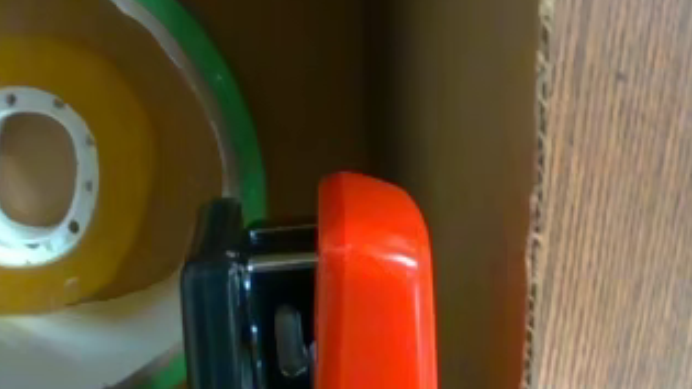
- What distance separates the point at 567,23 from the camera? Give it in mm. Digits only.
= 176
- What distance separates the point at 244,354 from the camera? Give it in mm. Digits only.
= 75
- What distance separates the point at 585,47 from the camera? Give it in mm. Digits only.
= 178
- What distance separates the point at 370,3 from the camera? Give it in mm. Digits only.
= 164
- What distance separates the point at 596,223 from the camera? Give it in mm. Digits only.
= 189
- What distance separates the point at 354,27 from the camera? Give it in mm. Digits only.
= 167
